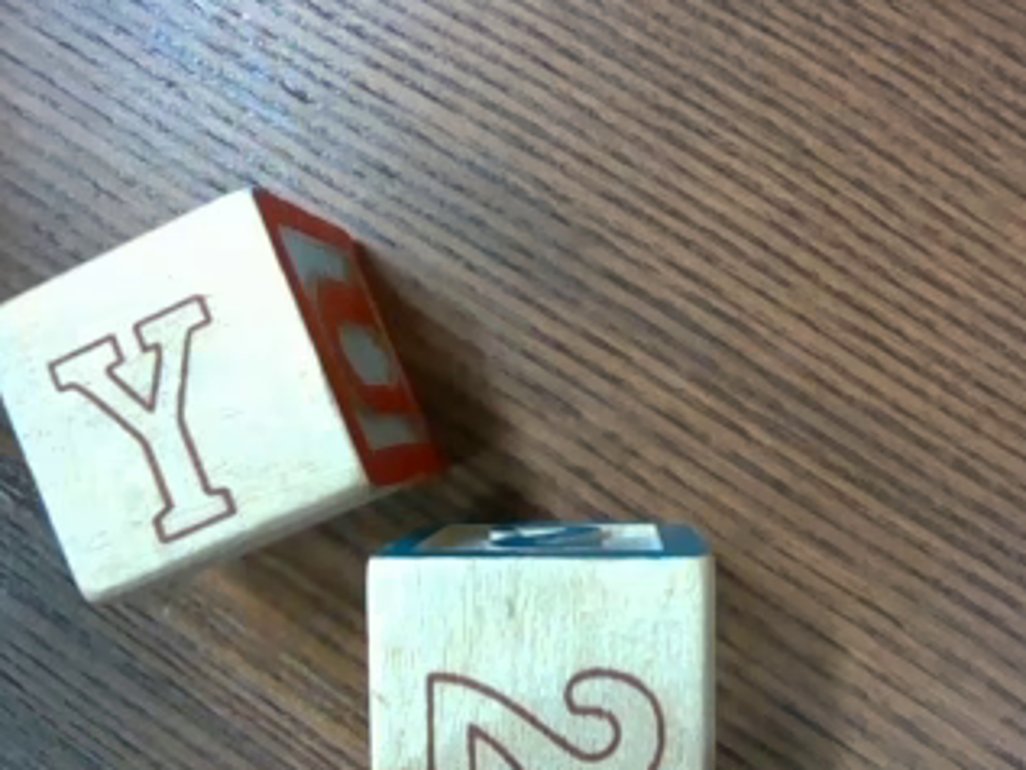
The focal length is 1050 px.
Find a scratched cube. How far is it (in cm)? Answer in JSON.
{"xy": [202, 383], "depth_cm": 9.4}
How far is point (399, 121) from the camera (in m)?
0.12
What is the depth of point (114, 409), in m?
0.10
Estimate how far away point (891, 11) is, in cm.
11.2
